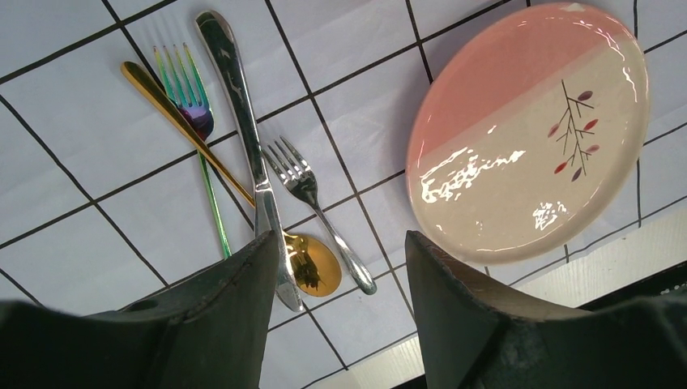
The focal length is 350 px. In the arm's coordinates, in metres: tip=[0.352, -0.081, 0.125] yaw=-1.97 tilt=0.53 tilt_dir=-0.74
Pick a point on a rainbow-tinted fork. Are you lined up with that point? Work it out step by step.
Rainbow-tinted fork: pixel (194, 113)
Going straight down, the gripper lands at: (313, 163)
Gap right in the picture ≈ -0.075 m
Gap up in the picture ≈ 0.039 m
Picture right, in the arm's axes = (cos(yaw), sin(yaw)) = (cos(-1.97), sin(-1.97)) = (-0.389, -0.921)
Picture up, in the arm's axes = (-sin(yaw), cos(yaw)) = (0.921, -0.389)
Move = gap right × picture right + gap up × picture up = -0.075 × (-0.389, -0.921) + 0.039 × (0.921, -0.389) = (0.065, 0.054) m
Goal = tip + move = (0.352, -0.081) + (0.065, 0.054) = (0.417, -0.027) m
Distance to move = √(0.065² + 0.054²) = 0.085 m
Lined up (within 0.02 m)? 0.085 ≥ 0.02, so no
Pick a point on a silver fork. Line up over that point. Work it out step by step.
Silver fork: pixel (312, 195)
Going straight down, the gripper lands at: (313, 163)
Gap right in the picture ≈ -0.002 m
Gap up in the picture ≈ -0.025 m
Picture right, in the arm's axes = (cos(yaw), sin(yaw)) = (cos(-1.97), sin(-1.97)) = (-0.389, -0.921)
Picture up, in the arm's axes = (-sin(yaw), cos(yaw)) = (0.921, -0.389)
Move = gap right × picture right + gap up × picture up = -0.002 × (-0.389, -0.921) + (-0.025) × (0.921, -0.389) = (-0.022, 0.012) m
Goal = tip + move = (0.352, -0.081) + (-0.022, 0.012) = (0.330, -0.069) m
Distance to move = √((-0.022)² + 0.012²) = 0.025 m
Lined up before moving (within 0.02 m)? 0.025 ≥ 0.02, so no
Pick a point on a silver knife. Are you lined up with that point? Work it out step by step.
Silver knife: pixel (244, 138)
Going straight down, the gripper lands at: (313, 163)
Gap right in the picture ≈ -0.045 m
Gap up in the picture ≈ 0.022 m
Picture right, in the arm's axes = (cos(yaw), sin(yaw)) = (cos(-1.97), sin(-1.97)) = (-0.389, -0.921)
Picture up, in the arm's axes = (-sin(yaw), cos(yaw)) = (0.921, -0.389)
Move = gap right × picture right + gap up × picture up = -0.045 × (-0.389, -0.921) + 0.022 × (0.921, -0.389) = (0.038, 0.033) m
Goal = tip + move = (0.352, -0.081) + (0.038, 0.033) = (0.390, -0.048) m
Distance to move = √(0.038² + 0.033²) = 0.050 m
Lined up (within 0.02 m)? 0.050 ≥ 0.02, so no
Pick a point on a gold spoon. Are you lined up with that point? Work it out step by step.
Gold spoon: pixel (312, 268)
Going straight down, the gripper lands at: (313, 163)
Gap right in the picture ≈ -0.004 m
Gap up in the picture ≈ -0.090 m
Picture right, in the arm's axes = (cos(yaw), sin(yaw)) = (cos(-1.97), sin(-1.97)) = (-0.389, -0.921)
Picture up, in the arm's axes = (-sin(yaw), cos(yaw)) = (0.921, -0.389)
Move = gap right × picture right + gap up × picture up = -0.004 × (-0.389, -0.921) + (-0.090) × (0.921, -0.389) = (-0.081, 0.039) m
Goal = tip + move = (0.352, -0.081) + (-0.081, 0.039) = (0.271, -0.042) m
Distance to move = √((-0.081)² + 0.039²) = 0.090 m
Lined up (within 0.02 m)? 0.090 ≥ 0.02, so no
